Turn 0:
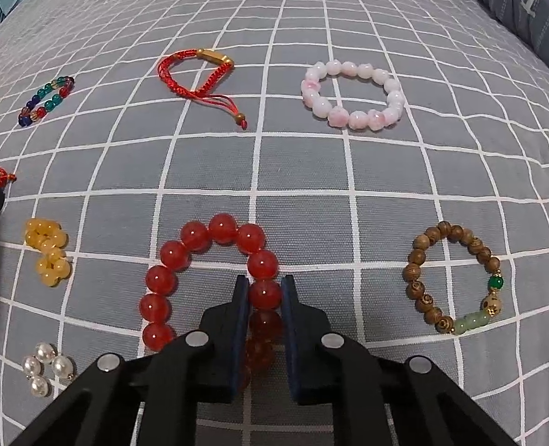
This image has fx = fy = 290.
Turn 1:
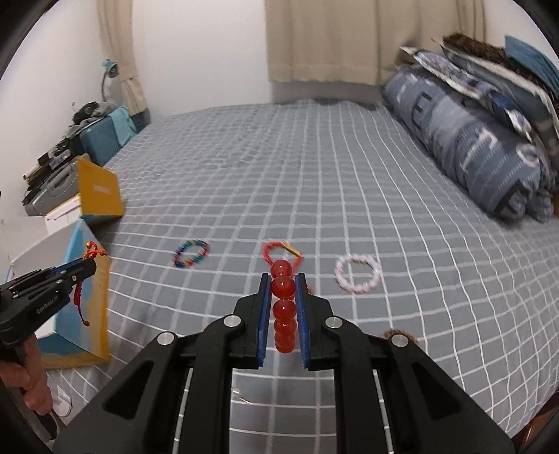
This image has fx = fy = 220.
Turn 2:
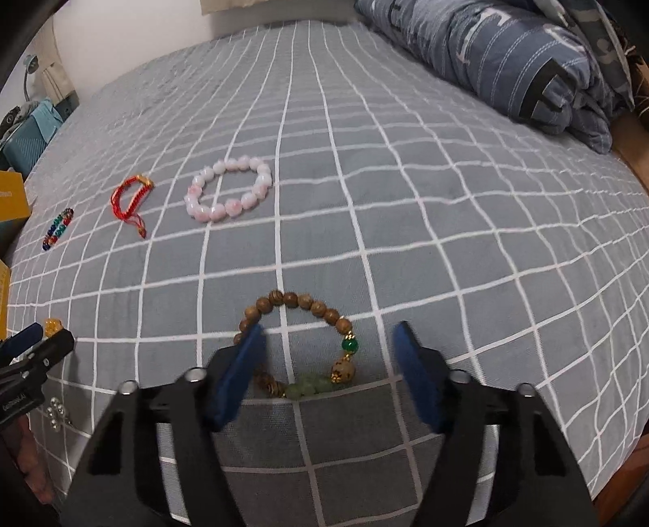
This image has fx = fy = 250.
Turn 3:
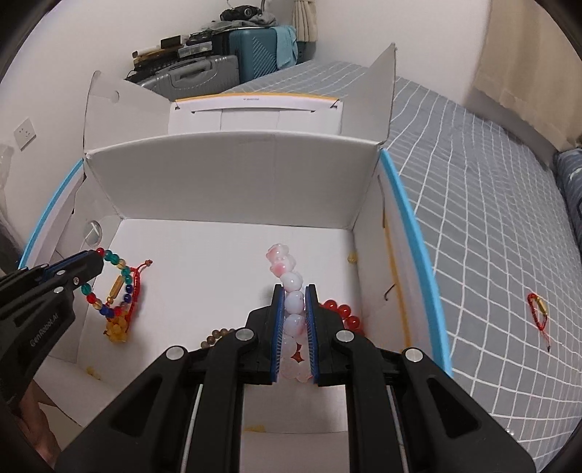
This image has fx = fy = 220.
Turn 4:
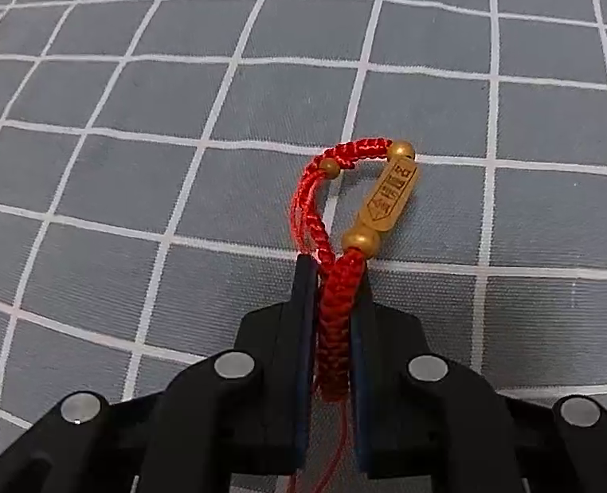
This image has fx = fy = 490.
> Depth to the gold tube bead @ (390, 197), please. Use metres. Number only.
0.139
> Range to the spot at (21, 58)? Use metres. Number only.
0.195
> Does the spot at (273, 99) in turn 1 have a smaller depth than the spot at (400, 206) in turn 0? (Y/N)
N.
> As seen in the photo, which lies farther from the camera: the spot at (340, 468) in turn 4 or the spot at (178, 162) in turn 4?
spot at (178, 162) in turn 4
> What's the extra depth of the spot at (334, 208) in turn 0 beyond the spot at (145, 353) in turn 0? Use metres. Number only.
0.029
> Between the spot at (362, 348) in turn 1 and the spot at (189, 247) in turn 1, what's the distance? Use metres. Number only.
0.367
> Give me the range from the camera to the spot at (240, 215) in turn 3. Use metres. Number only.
0.251
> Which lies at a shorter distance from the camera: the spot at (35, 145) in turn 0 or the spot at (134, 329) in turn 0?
spot at (134, 329) in turn 0
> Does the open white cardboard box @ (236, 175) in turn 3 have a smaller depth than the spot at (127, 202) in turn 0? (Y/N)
N.
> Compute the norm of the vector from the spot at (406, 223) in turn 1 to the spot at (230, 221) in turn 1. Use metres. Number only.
0.350
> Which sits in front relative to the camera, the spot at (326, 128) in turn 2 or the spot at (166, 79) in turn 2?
spot at (326, 128) in turn 2
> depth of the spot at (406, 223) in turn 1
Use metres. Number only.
0.375
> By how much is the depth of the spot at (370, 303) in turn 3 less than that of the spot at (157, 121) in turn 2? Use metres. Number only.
0.118
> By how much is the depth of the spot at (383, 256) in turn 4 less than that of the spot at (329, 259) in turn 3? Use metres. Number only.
0.094
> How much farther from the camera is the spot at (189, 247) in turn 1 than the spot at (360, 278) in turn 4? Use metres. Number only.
0.246
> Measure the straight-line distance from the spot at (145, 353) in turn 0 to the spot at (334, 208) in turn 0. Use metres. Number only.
0.113
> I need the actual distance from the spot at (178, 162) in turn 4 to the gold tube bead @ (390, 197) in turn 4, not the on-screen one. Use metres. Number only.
0.075
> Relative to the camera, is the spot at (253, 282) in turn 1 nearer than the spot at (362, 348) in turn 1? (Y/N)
N.
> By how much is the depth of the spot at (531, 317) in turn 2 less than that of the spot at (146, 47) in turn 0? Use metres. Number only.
0.104
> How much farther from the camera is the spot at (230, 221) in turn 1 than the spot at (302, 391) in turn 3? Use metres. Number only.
0.259
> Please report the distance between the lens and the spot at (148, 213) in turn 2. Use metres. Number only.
0.168
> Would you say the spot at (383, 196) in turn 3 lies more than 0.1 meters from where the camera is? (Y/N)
Y.
